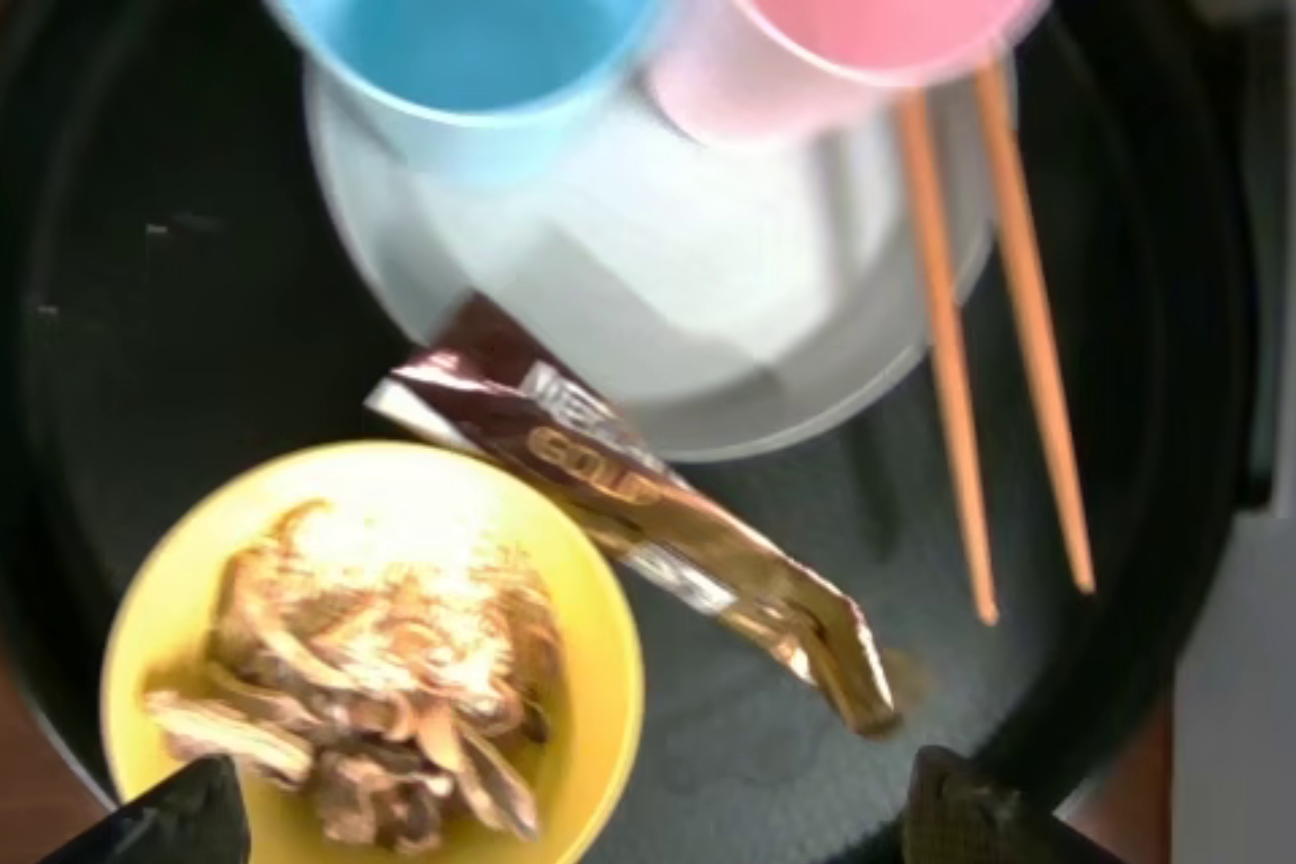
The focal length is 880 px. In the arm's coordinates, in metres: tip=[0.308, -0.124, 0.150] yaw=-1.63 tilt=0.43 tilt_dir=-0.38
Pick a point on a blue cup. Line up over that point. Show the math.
Blue cup: at (511, 93)
Going straight down, the gripper lands at: (502, 584)
Gap right in the picture ≈ -0.003 m
Gap up in the picture ≈ 0.104 m
Picture right, in the arm's axes = (cos(yaw), sin(yaw)) = (cos(-1.63), sin(-1.63)) = (-0.059, -0.998)
Picture up, in the arm's axes = (-sin(yaw), cos(yaw)) = (0.998, -0.059)
Move = gap right × picture right + gap up × picture up = -0.003 × (-0.059, -0.998) + 0.104 × (0.998, -0.059) = (0.104, -0.003) m
Goal = tip + move = (0.308, -0.124) + (0.104, -0.003) = (0.412, -0.127) m
Distance to move = √(0.104² + (-0.003)²) = 0.104 m
Lined up before moving (within 0.02 m)? 0.104 ≥ 0.02, so no
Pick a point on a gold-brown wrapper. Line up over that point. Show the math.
Gold-brown wrapper: at (487, 395)
Going straight down, the gripper lands at: (502, 584)
Gap right in the picture ≈ -0.006 m
Gap up in the picture ≈ 0.050 m
Picture right, in the arm's axes = (cos(yaw), sin(yaw)) = (cos(-1.63), sin(-1.63)) = (-0.059, -0.998)
Picture up, in the arm's axes = (-sin(yaw), cos(yaw)) = (0.998, -0.059)
Move = gap right × picture right + gap up × picture up = -0.006 × (-0.059, -0.998) + 0.050 × (0.998, -0.059) = (0.050, 0.003) m
Goal = tip + move = (0.308, -0.124) + (0.050, 0.003) = (0.358, -0.121) m
Distance to move = √(0.050² + 0.003²) = 0.050 m
Lined up before moving (within 0.02 m)? 0.050 ≥ 0.02, so no
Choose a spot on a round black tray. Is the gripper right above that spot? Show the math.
Round black tray: at (163, 341)
Going straight down, the gripper lands at: (502, 584)
Gap right in the picture ≈ -0.091 m
Gap up in the picture ≈ 0.066 m
Picture right, in the arm's axes = (cos(yaw), sin(yaw)) = (cos(-1.63), sin(-1.63)) = (-0.059, -0.998)
Picture up, in the arm's axes = (-sin(yaw), cos(yaw)) = (0.998, -0.059)
Move = gap right × picture right + gap up × picture up = -0.091 × (-0.059, -0.998) + 0.066 × (0.998, -0.059) = (0.071, 0.087) m
Goal = tip + move = (0.308, -0.124) + (0.071, 0.087) = (0.379, -0.037) m
Distance to move = √(0.071² + 0.087²) = 0.112 m
Lined up (within 0.02 m)? 0.112 ≥ 0.02, so no
